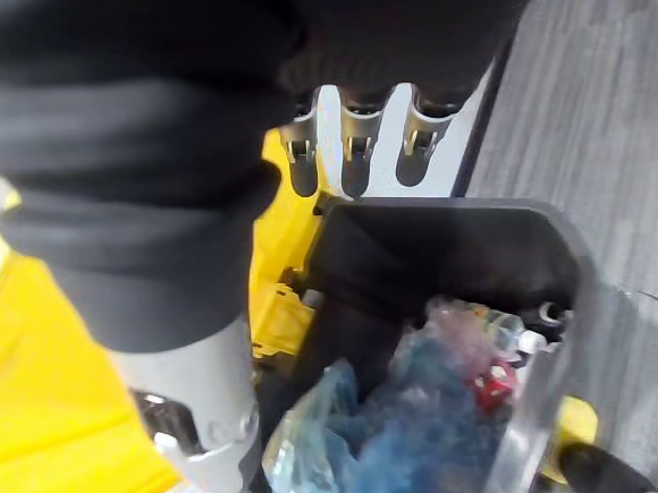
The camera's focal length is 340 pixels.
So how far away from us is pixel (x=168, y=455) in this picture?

7.4 cm

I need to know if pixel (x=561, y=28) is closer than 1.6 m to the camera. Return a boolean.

true

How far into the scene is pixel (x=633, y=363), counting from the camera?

48.9 cm

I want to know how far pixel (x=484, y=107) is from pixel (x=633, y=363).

64.0 cm

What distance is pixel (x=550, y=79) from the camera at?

80.7 cm

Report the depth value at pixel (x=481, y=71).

8.6 cm

